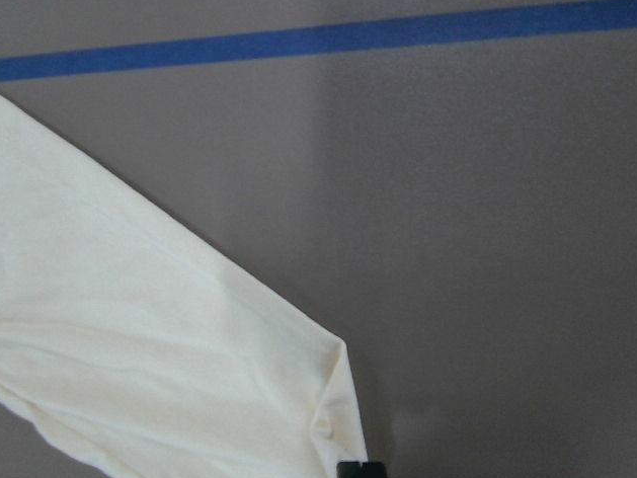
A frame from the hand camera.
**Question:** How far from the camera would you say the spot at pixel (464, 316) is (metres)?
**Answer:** 0.171m.

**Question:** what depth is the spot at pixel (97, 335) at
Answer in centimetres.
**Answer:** 20.2cm.

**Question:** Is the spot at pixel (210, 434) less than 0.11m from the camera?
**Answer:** No.

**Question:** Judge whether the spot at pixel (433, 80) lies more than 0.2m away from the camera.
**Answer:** No.

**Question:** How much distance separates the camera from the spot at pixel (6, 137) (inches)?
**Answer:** 8.3in.

